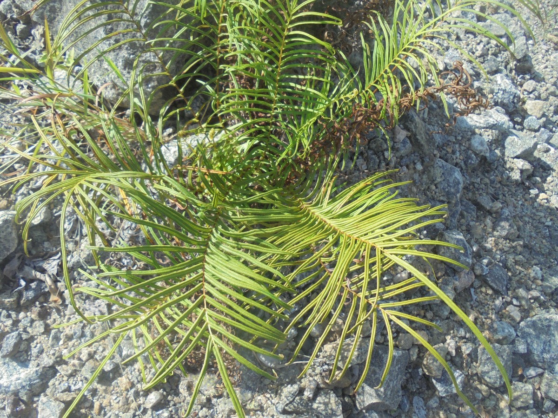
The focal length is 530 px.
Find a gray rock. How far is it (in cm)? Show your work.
Location: (388, 385)
Edges: (371, 408), (396, 349)
Span in pixels = √((396 − 371)² + (408 − 349)²) = 64 px
Actual span ≈ 9.5 cm
Distance = focal length × actual span ÷ span in pixels = 530 × 9.5 ÷ 64 = 78.7 cm
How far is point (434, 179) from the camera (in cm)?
93.4
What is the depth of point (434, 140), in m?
0.972
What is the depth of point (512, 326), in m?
0.860
